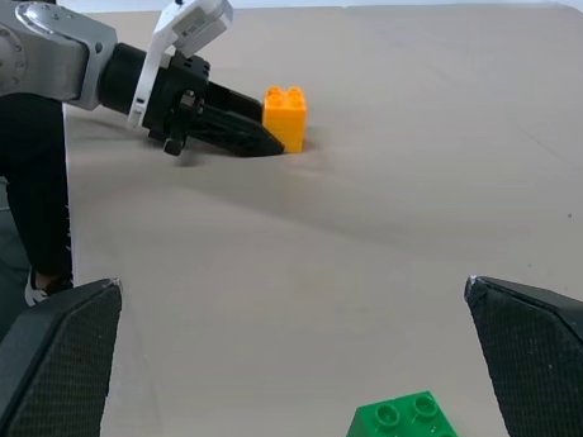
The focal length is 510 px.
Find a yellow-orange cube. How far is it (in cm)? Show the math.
Position in the image: (285, 107)
Edge pixels: (282, 144), (286, 91)
Apparent size = √((286 − 282)² + (144 − 91)²) = 53 px
Real size ≈ 4.1 cm
Distance from the camera = focal length × real size / apparent size = 510 × 4.1 / 53 = 39.5 cm
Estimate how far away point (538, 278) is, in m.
0.287
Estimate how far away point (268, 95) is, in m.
0.381
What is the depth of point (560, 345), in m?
0.073
